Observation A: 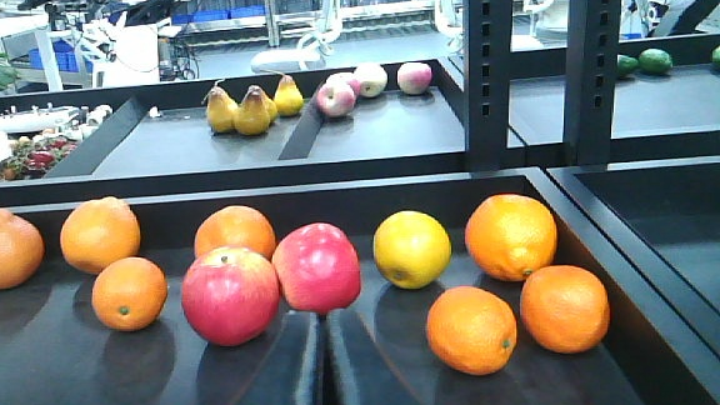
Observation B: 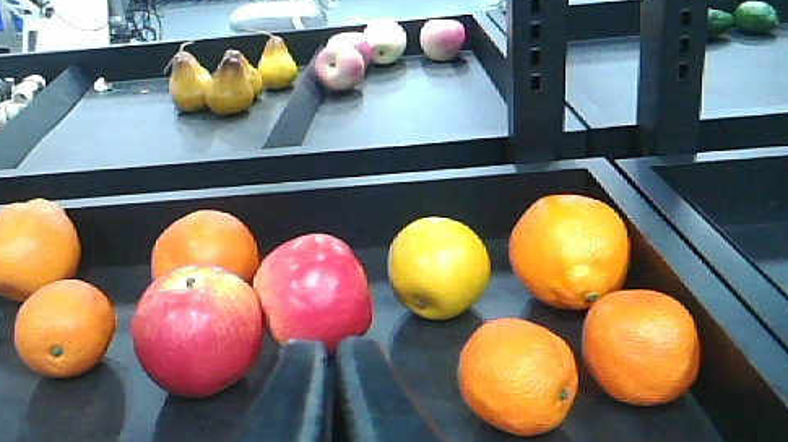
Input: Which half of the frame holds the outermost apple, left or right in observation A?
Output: left
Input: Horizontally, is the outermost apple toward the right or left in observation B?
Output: left
